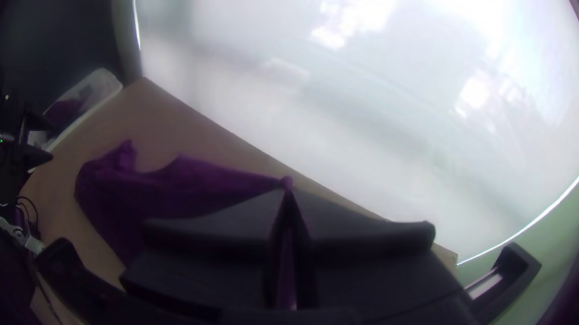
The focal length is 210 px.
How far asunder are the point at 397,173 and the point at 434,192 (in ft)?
0.424

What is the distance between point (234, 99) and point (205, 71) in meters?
0.147

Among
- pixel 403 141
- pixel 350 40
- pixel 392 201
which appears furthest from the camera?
pixel 392 201

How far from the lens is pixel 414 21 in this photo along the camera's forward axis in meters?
0.277

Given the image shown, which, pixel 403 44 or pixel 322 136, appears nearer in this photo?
pixel 403 44

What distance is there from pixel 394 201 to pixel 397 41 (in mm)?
449

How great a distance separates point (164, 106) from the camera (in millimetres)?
545

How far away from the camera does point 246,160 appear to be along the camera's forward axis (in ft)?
1.556

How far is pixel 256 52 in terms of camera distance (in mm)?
496

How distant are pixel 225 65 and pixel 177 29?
274mm

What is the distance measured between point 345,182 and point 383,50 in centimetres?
39.5

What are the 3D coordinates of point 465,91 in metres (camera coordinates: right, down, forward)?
(0.342, -0.091, 0.287)

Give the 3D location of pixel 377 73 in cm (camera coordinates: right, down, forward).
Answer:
(17.6, -13.1, 37.8)

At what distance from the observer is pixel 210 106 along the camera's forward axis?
28.68 inches

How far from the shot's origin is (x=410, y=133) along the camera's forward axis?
0.410 m

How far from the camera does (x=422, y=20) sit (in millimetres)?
267

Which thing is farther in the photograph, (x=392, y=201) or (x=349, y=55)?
(x=392, y=201)

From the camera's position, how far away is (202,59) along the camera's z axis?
2.003 feet

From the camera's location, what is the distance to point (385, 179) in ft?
1.695

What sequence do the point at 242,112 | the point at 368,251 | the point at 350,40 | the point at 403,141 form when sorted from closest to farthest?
the point at 368,251
the point at 350,40
the point at 403,141
the point at 242,112

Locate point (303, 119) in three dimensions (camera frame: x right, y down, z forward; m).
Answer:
(0.034, -0.049, 0.548)

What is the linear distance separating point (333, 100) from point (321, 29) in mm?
167
